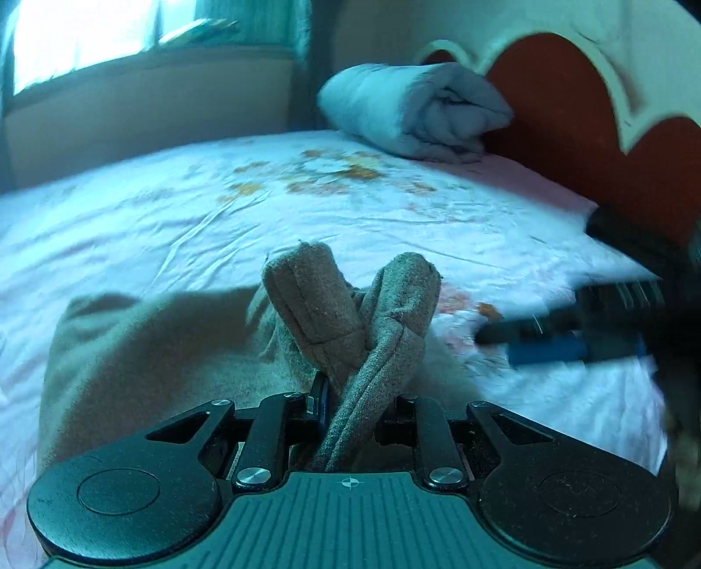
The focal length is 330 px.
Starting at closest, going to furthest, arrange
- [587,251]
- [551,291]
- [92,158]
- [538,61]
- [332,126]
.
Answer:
[551,291]
[587,251]
[538,61]
[92,158]
[332,126]

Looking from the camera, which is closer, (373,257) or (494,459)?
(494,459)

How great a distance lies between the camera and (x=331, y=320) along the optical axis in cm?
12.6

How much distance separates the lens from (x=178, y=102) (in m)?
1.20

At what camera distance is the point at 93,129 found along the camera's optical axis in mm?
1010

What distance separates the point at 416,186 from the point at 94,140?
147.6 centimetres

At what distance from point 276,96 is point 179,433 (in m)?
1.83

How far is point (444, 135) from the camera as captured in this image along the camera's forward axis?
90.6cm

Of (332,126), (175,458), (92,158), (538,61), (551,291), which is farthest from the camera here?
(332,126)

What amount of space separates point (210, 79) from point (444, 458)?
1.77 meters

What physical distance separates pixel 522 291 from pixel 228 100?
5.293 ft

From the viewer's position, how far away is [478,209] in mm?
637

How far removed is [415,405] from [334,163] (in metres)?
0.80

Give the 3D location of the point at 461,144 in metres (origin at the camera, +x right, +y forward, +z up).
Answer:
(0.381, 0.981, 0.541)

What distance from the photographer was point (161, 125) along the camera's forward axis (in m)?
1.21

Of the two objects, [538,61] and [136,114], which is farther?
[136,114]

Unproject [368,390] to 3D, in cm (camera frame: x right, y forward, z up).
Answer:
(0.6, 10.9, -3.0)

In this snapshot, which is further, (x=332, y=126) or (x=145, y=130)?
(x=332, y=126)

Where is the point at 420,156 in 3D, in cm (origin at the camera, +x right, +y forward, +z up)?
(22.1, 93.6, 45.7)

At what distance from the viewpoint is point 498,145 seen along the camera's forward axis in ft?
3.52

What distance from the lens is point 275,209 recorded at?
0.53m

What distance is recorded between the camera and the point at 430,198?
647mm

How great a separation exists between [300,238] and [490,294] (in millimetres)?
267
